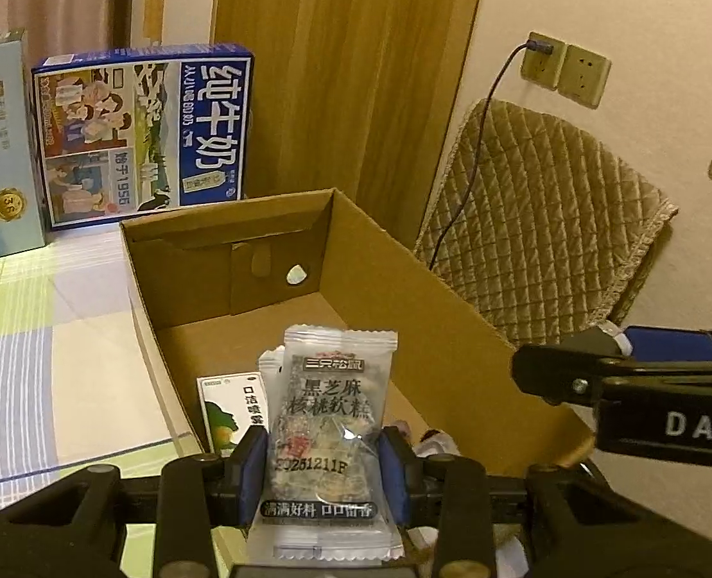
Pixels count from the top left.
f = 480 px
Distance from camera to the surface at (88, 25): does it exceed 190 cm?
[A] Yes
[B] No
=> [B] No
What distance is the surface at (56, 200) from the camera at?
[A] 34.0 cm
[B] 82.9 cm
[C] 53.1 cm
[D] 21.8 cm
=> [C] 53.1 cm
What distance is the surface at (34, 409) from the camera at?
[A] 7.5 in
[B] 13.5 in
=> [B] 13.5 in
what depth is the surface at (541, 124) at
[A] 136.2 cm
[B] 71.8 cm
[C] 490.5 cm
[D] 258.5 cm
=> [B] 71.8 cm
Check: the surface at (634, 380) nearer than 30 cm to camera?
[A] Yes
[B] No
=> [A] Yes
